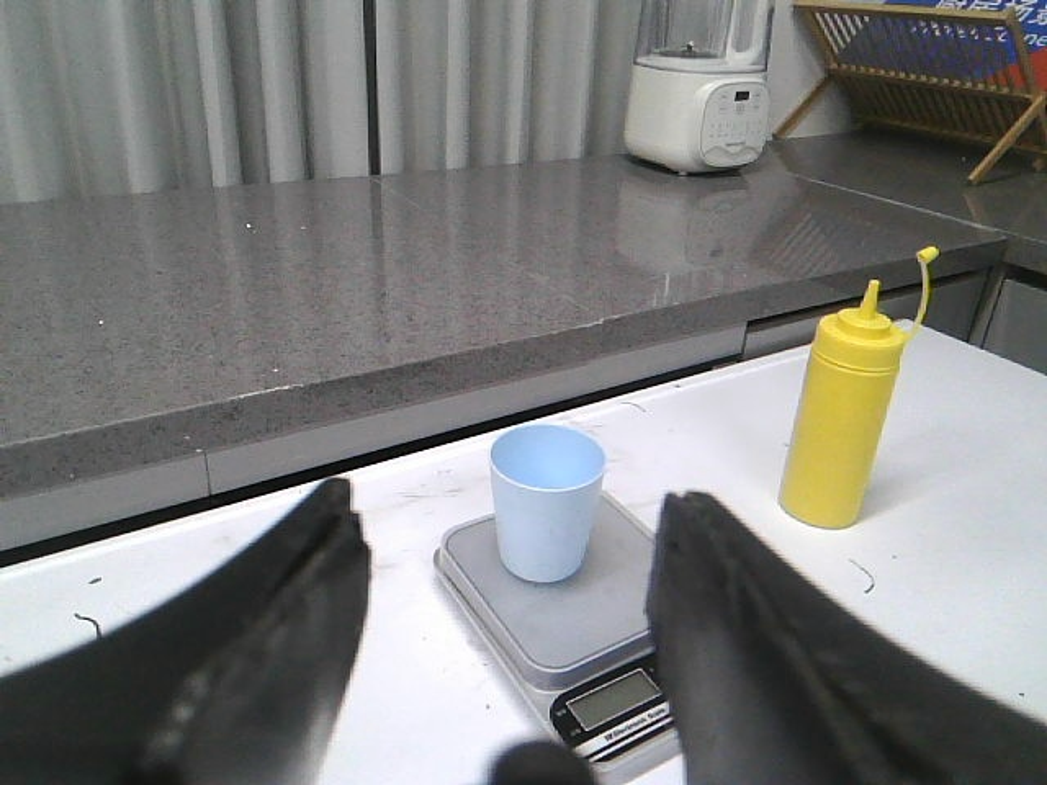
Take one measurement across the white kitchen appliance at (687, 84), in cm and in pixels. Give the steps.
Physical size: about 21.8 cm
Opposite edges: (632, 82), (766, 88)
Size in pixels = sqrt((766 - 632)^2 + (88 - 82)^2) = 134 px
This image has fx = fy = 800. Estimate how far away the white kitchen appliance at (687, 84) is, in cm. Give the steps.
Distance = focal length * physical size / size in pixels = 800 * 21.8 / 134 = 130.1 cm
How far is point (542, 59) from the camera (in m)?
1.37
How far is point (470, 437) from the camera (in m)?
0.77
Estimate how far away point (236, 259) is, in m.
0.89
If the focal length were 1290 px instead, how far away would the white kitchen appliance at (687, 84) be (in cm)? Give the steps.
Distance = focal length * physical size / size in pixels = 1290 * 21.8 / 134 = 209.9 cm
